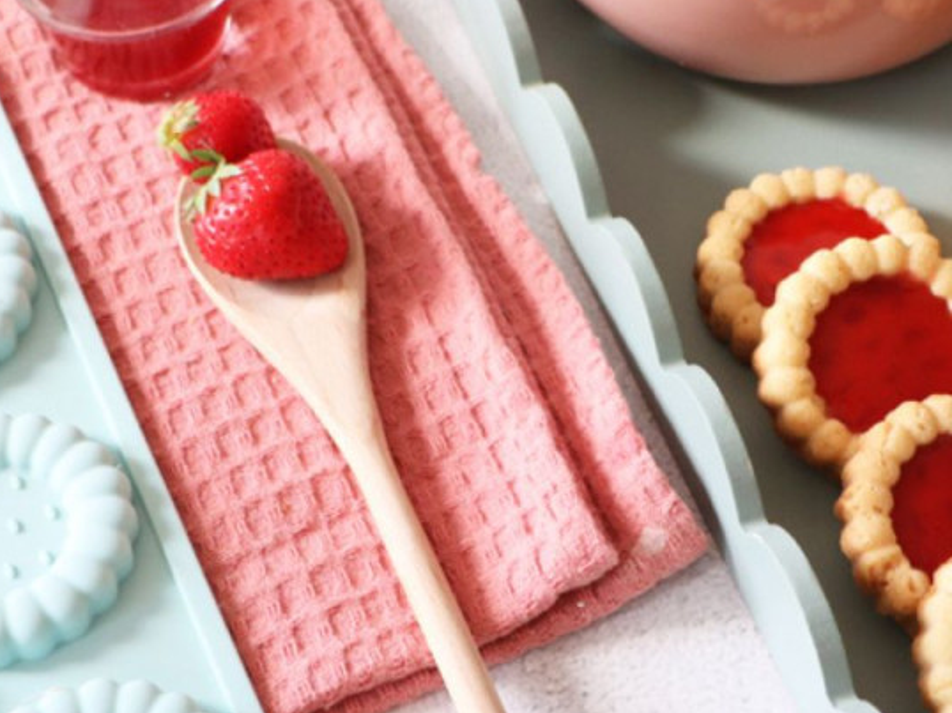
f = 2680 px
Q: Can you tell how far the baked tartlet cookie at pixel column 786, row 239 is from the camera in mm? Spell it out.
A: six hundred seventy-three millimetres
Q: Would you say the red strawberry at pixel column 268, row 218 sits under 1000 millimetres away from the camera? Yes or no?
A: yes
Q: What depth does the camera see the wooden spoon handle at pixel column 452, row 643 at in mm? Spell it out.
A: six hundred twenty-six millimetres
